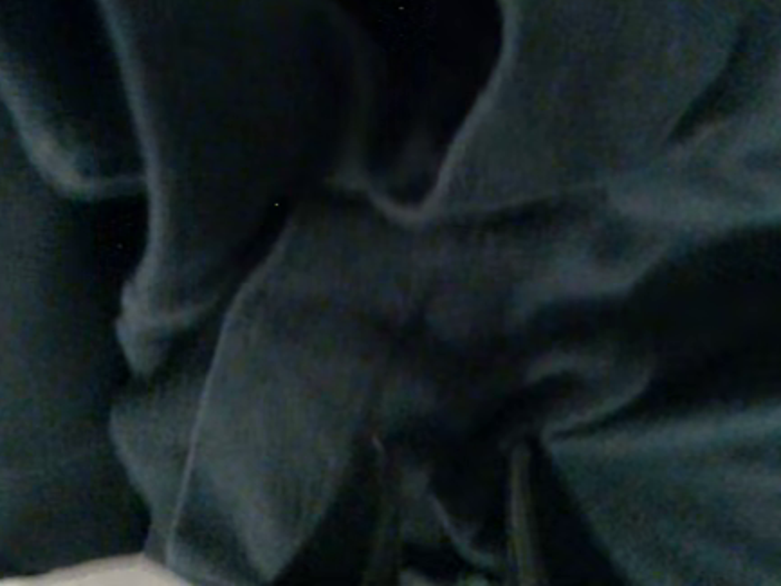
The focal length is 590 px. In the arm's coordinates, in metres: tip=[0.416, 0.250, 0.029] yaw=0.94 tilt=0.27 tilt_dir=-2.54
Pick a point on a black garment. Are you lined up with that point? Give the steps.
Black garment: pixel (567, 325)
Where the gripper would land: (470, 373)
Offset right in the image ≈ 0.019 m
Offset up in the image ≈ 0.013 m
Image right, in the arm's axes = (cos(yaw), sin(yaw)) = (cos(0.94), sin(0.94)) = (0.590, 0.808)
Image up, in the arm's axes = (-sin(yaw), cos(yaw)) = (-0.808, 0.590)
Move = offset right × image right + offset up × image up = 0.019 × (0.590, 0.808) + 0.013 × (-0.808, 0.590) = (0.001, 0.023) m
New position = tip + move = (0.416, 0.250) + (0.001, 0.023) = (0.417, 0.273) m
Length of the move = √(0.001² + 0.023²) = 0.023 m
Lined up (within 0.02 m)? 0.023 ≥ 0.02, so no
